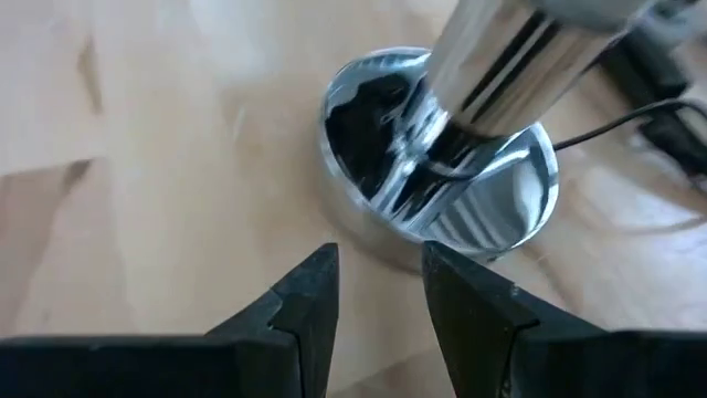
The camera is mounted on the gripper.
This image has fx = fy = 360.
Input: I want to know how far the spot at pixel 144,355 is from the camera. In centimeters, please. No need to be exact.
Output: 3 cm.
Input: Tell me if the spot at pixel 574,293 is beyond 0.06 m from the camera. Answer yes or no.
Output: Yes.
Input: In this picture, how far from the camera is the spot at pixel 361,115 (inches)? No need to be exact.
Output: 5 in.
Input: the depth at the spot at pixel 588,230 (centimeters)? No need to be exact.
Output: 15 cm.
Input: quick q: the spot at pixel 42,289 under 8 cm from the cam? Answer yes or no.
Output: No.
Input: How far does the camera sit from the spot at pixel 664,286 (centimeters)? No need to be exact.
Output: 14 cm.
